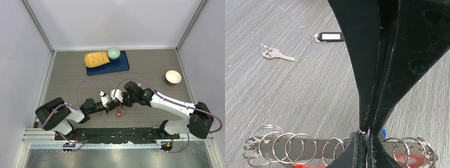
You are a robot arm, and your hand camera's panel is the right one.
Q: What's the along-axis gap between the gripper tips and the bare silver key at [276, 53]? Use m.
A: About 0.212 meters.
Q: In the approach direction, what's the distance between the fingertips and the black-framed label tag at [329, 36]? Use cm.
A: Estimated 26.0 centimeters.
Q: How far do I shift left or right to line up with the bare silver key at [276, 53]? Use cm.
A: 14.2 centimeters to the left to line up with the bare silver key at [276, 53].
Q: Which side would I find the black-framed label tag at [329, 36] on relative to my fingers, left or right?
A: Left for the black-framed label tag at [329, 36].
